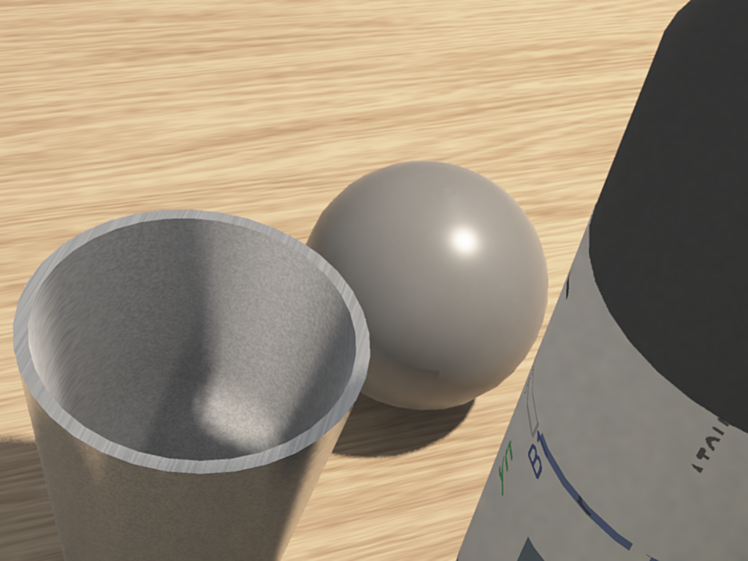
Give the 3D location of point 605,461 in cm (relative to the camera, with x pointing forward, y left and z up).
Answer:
(21.2, -3.9, -3.0)

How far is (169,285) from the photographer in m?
0.301

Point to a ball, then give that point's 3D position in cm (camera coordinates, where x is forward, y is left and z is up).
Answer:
[437, 280], at (32.9, -1.6, 0.0)

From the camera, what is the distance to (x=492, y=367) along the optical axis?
0.343 m

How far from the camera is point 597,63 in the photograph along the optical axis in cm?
52.7

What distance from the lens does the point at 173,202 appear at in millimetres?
424

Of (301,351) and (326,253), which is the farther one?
(326,253)

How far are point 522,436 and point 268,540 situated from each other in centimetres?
7.0

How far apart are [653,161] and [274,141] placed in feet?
0.923

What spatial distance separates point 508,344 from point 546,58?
0.700ft

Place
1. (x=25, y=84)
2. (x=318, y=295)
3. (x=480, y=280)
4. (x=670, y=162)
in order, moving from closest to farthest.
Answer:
(x=670, y=162) < (x=318, y=295) < (x=480, y=280) < (x=25, y=84)

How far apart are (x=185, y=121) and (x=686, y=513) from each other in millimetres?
292

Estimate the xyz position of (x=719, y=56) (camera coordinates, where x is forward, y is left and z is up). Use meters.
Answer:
(0.176, -0.048, 0.031)

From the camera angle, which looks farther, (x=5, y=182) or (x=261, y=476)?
(x=5, y=182)

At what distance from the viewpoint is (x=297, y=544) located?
1.111ft

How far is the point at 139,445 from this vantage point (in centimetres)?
33.0

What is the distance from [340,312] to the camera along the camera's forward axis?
282 millimetres

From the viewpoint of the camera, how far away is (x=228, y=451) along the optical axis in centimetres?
33.2
